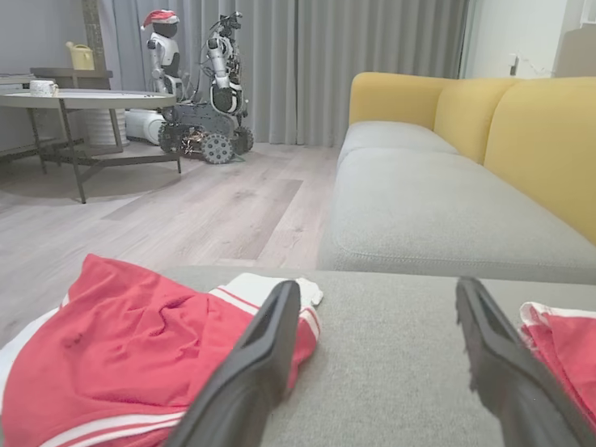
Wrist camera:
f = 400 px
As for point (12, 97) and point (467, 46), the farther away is point (467, 46).
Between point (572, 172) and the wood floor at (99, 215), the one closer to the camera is point (572, 172).
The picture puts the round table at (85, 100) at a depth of 6 feet.
